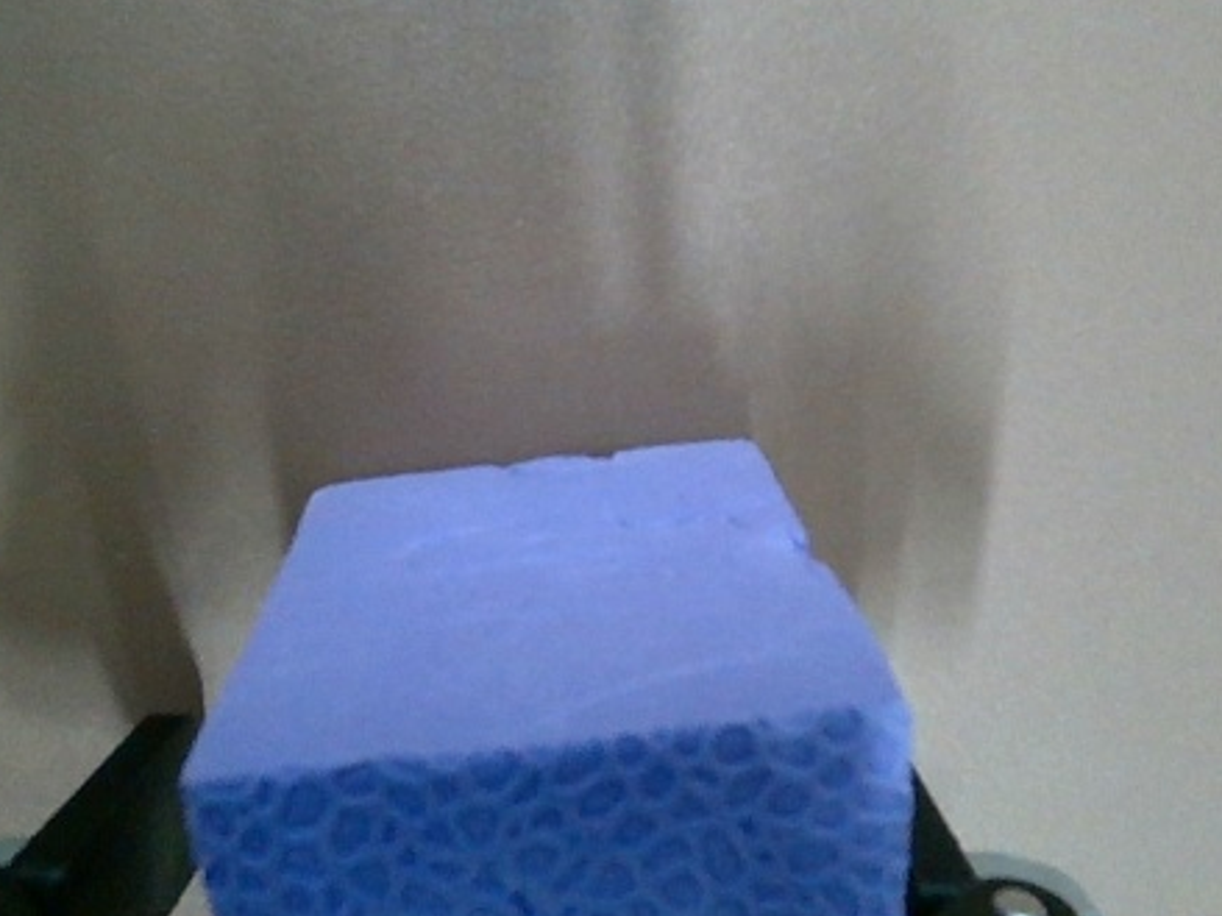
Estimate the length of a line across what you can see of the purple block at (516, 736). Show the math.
Actual size: about 5.8 cm
Edge pixels: (201, 736), (908, 736)
Size in pixels = 908 - 201 = 707 px
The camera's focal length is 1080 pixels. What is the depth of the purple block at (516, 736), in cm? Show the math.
Distance from the camera = focal length * actual size / size in pixels = 1080 * 5.8 / 707 = 8.9 cm
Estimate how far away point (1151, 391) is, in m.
0.14
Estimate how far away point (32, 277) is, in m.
0.13
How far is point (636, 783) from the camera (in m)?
0.09
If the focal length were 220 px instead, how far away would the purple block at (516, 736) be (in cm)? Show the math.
Distance from the camera = focal length * actual size / size in pixels = 220 * 5.8 / 707 = 1.8 cm
